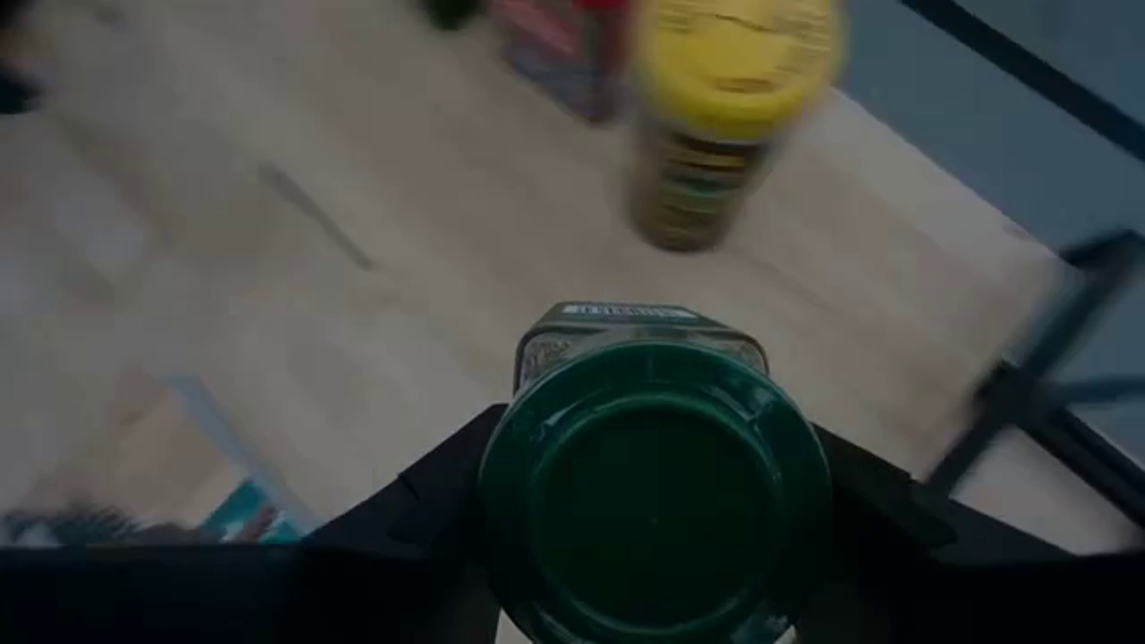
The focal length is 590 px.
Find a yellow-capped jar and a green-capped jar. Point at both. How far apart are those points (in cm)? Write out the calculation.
Yellow-capped jar: pixel (737, 56), depth ≈ 14.1 cm
Green-capped jar: pixel (653, 485), depth ≈ 7.1 cm
Gap in the image plane ≈ 9.0 cm
Depth gap = 14.1 - 7.1 = 7.0 cm
Straight-line distance = √(gap in the image plane² + depth gap²) = √(9.0² + 7.0²) = 11.4 cm
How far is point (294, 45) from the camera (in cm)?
27.0
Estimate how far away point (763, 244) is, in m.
0.241
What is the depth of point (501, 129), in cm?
25.6
